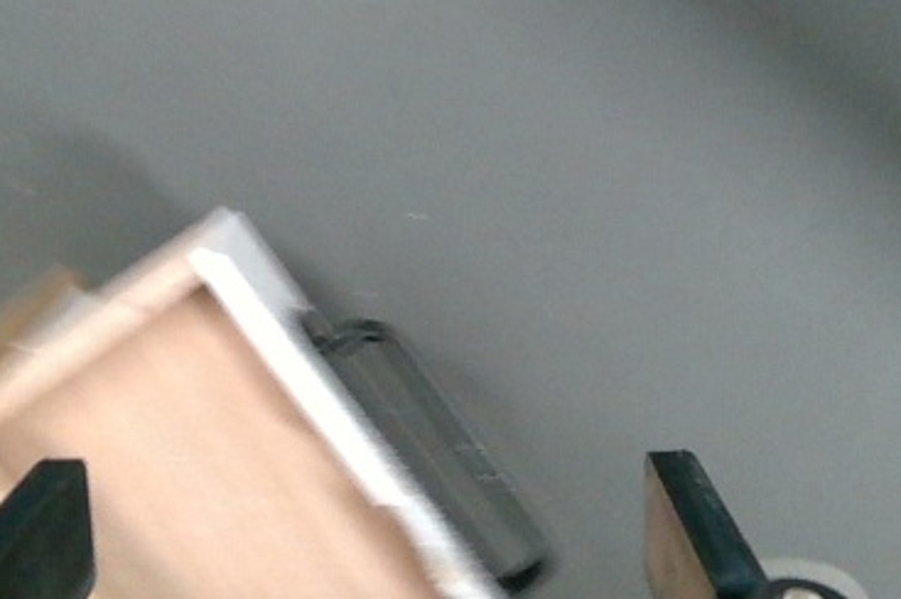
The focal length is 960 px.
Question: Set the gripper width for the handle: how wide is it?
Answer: 3.3 cm

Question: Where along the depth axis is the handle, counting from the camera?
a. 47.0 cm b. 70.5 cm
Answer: a

